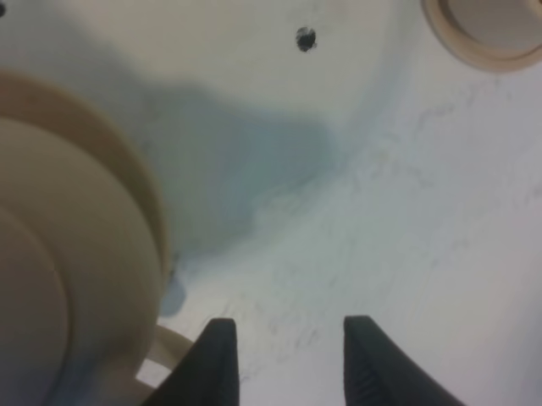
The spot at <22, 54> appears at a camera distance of 15.6 cm.
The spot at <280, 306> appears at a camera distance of 18.8 cm.
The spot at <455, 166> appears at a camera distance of 20.4 cm.
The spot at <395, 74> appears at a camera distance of 19.3 cm.
